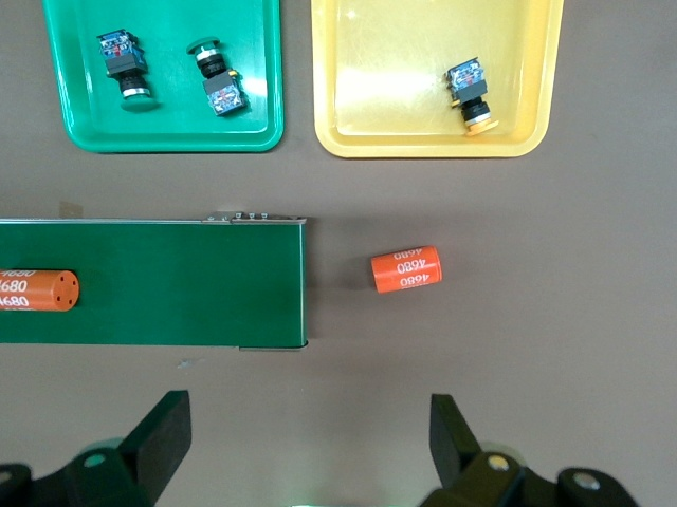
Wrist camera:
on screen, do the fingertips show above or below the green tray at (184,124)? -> Below
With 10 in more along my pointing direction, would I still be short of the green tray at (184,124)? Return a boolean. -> True
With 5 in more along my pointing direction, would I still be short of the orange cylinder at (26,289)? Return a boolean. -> True
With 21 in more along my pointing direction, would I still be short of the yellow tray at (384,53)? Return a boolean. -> False
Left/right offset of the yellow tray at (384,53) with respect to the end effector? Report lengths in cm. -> Right by 6.3 cm
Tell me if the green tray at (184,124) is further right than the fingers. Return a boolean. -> False
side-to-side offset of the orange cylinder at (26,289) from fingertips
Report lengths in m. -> Left by 0.329 m
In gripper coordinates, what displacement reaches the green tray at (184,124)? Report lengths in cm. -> Left by 17.4 cm, then up by 17.9 cm, then forward by 35.1 cm
